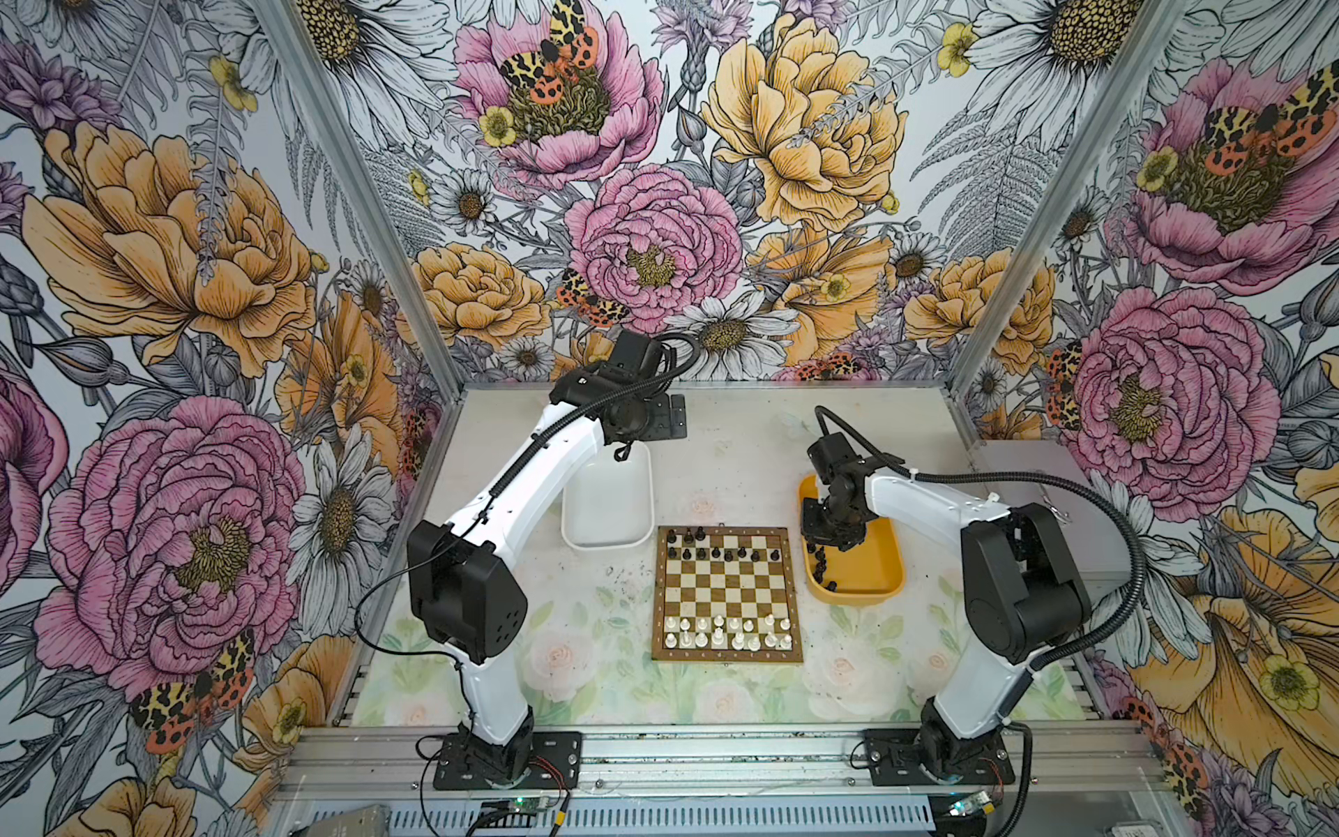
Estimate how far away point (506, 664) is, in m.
0.583
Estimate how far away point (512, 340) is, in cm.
119.9
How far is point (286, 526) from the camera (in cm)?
75.5
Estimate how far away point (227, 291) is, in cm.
65.9
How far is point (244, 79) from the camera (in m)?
0.688
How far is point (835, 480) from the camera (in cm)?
73.7
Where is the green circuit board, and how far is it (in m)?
(536, 803), 0.713 m
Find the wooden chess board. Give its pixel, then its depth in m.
(727, 593), 0.903 m
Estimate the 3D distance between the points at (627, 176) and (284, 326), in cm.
58.1
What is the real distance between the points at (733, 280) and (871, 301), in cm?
29.6
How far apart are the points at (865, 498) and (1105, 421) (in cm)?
48.2
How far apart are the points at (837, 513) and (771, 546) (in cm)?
19.8
